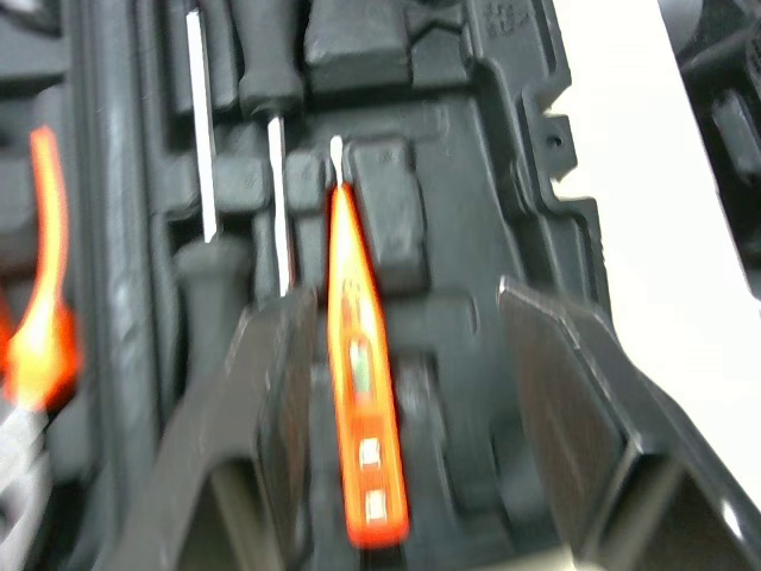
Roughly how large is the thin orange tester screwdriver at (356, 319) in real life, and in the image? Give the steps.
Physical size ≈ 13.1 cm
Opposite edges: (338, 136), (379, 546)
Size in pixels = √((379 − 338)² + (546 − 136)²) = 412 px
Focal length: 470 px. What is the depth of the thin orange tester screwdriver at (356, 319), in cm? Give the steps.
Depth = focal length × physical size / size in pixels = 470 × 13.1 / 412 = 14.9 cm
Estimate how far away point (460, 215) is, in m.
0.161
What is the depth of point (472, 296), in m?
0.157
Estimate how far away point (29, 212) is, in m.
0.154
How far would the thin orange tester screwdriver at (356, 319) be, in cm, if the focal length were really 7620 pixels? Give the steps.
Depth = focal length × physical size / size in pixels = 7620 × 13.1 / 412 = 242.3 cm
